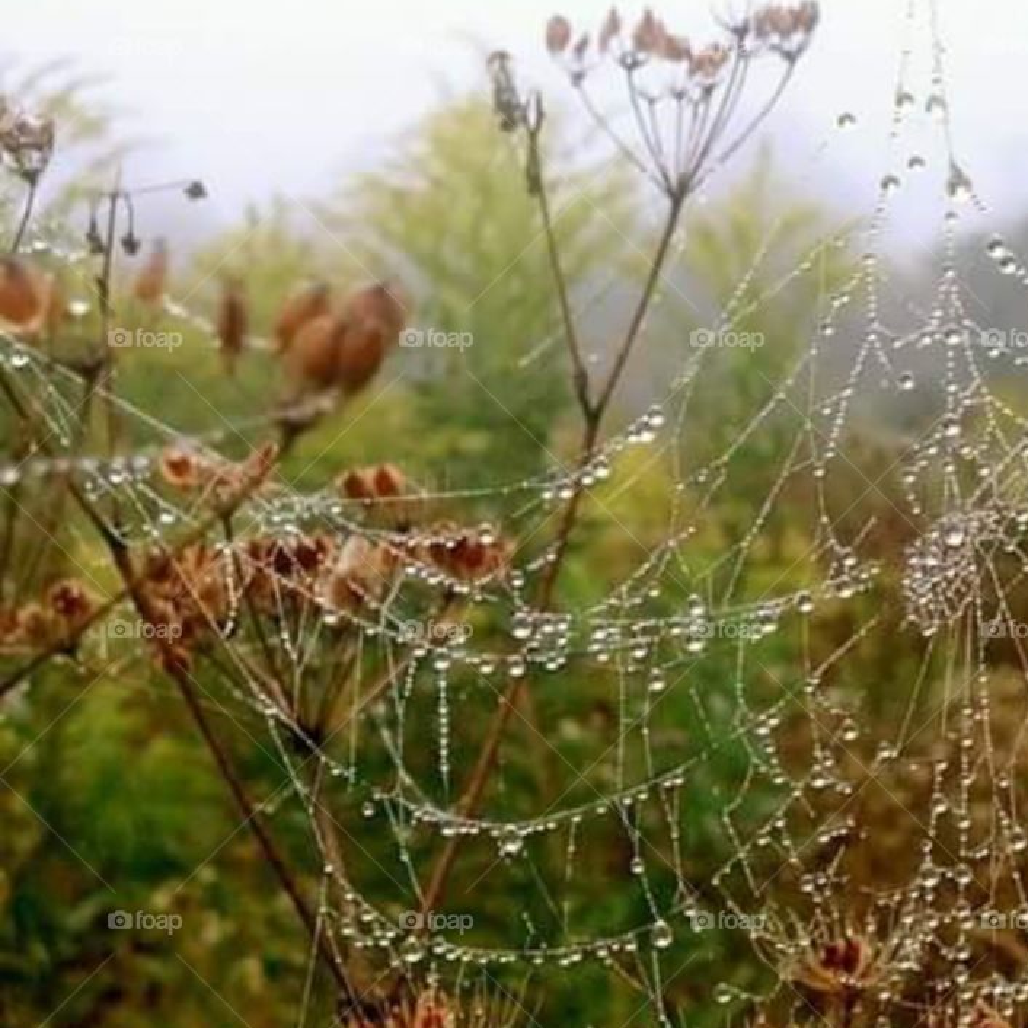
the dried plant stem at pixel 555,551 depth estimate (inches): 14.7
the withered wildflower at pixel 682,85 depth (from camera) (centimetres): 39.5
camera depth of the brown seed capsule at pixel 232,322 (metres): 0.302
